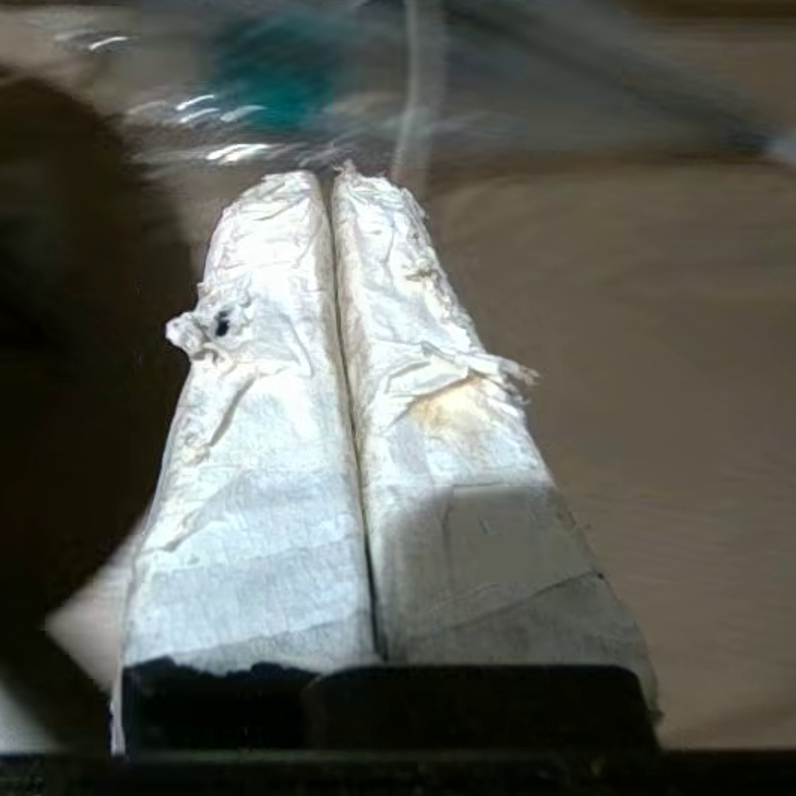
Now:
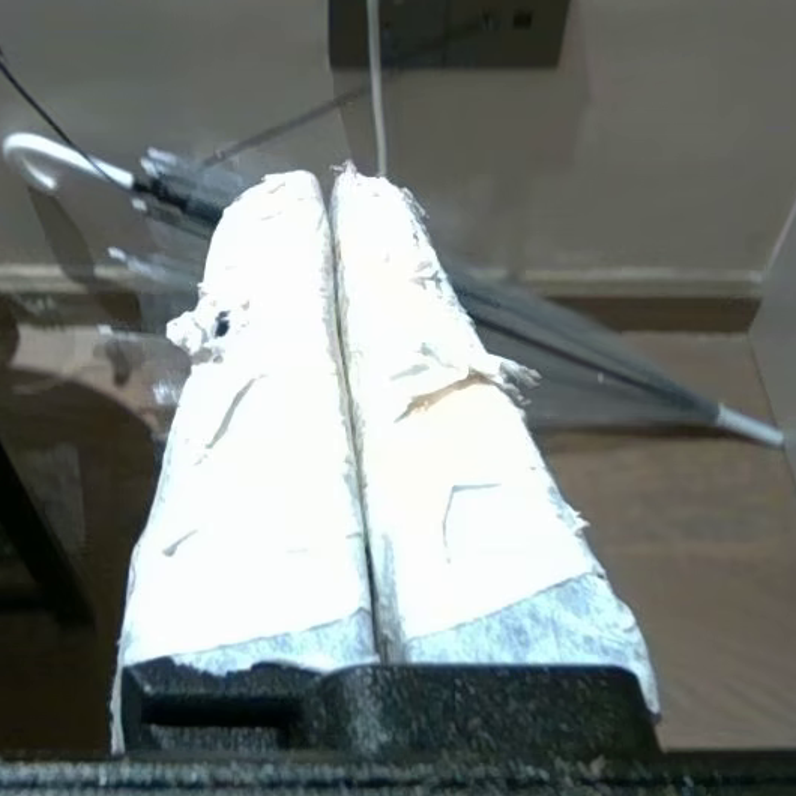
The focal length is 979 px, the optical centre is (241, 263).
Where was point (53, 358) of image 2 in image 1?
[8, 49]
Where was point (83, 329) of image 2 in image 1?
[41, 16]
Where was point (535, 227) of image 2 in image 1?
out of view
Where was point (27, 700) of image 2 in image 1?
[7, 436]
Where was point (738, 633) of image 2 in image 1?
[747, 377]
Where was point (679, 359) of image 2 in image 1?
[736, 69]
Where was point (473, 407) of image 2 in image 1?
on the gripper
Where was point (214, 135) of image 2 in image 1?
out of view
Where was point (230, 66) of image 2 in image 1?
out of view
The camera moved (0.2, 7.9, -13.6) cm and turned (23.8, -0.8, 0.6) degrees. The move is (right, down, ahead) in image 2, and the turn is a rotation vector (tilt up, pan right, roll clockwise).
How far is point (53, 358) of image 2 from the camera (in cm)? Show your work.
In image 1: (8, 49)
Lens distortion: small
Corrected for the turn = (8, 49) rotated by (-23.8, 0.8, -0.6) degrees = (23, 464)
Parallax in y = 464 - 358 = 106 px
Pixels from centre = 464 - 263 = 201 px
Depth = (focal length × move down - pixels from centre × move ahead) / parallax = (979 × 7.9 - 201 × (-13.6)) / 106 = (7734.1 - (-2733.6)) / 106 = 10467.7 / 106 = 98.8 cm
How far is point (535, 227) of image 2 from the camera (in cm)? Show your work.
In image 1: out of view, so can't triangulate
Estimated depth ≈ 89.2 cm
